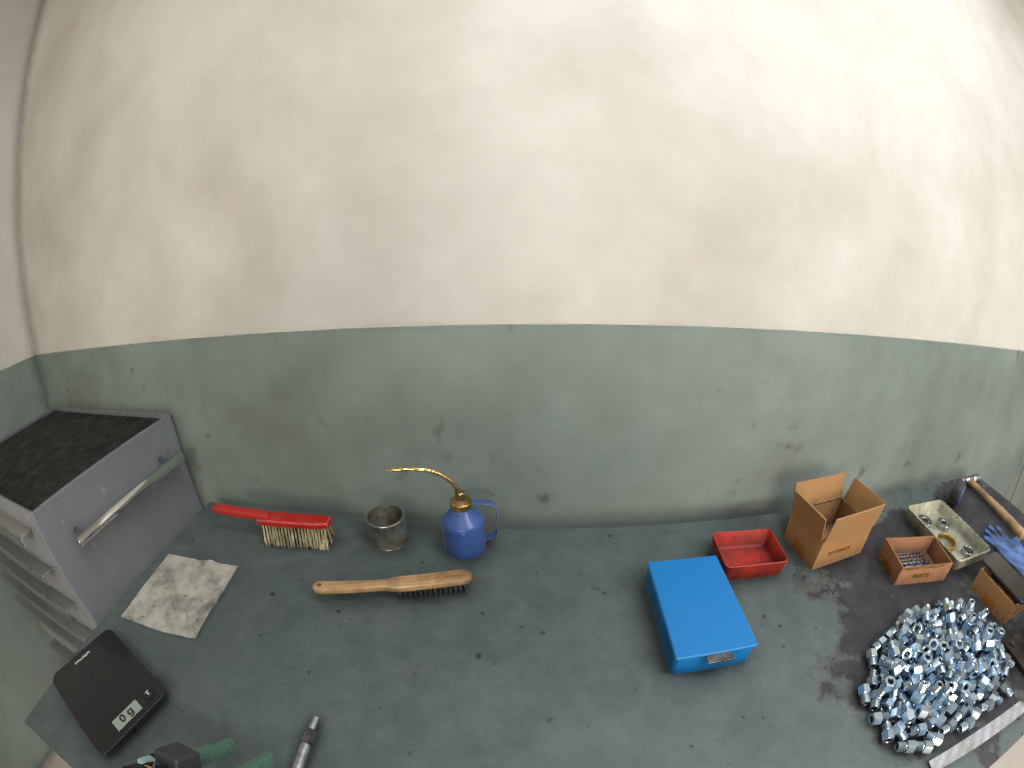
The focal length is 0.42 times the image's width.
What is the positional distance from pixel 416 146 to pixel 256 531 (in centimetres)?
82.3

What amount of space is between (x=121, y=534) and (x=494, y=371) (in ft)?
2.92

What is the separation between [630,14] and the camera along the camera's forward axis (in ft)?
1.73

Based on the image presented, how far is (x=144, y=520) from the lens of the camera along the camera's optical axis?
27.32 inches

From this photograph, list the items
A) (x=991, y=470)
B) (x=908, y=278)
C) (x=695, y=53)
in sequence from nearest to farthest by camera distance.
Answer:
(x=695, y=53) → (x=908, y=278) → (x=991, y=470)

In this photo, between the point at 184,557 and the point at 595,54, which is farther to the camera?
the point at 184,557

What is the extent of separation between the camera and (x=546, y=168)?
0.64m

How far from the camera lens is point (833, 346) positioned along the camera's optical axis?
0.71 metres

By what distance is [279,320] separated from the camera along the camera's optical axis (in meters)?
0.74

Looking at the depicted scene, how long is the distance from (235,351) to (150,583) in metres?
0.52

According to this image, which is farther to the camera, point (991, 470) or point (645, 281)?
point (991, 470)

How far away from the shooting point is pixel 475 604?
63.7cm

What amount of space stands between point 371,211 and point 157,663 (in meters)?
0.85

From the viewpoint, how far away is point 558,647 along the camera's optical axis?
55.1cm

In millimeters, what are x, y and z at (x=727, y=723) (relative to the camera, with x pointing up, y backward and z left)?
(-443, -389, -281)

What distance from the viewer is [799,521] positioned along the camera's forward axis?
679 millimetres

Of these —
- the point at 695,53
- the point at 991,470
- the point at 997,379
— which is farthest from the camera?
the point at 991,470

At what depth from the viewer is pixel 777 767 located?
0.31 meters

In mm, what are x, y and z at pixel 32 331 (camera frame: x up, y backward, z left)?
(171, -764, 1562)

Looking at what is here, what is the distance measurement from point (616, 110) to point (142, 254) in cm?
102.3

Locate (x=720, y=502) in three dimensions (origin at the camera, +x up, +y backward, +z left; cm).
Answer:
(-25.8, -84.0, -45.4)

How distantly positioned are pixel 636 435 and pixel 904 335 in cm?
69.8

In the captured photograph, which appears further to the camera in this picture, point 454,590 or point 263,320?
point 263,320
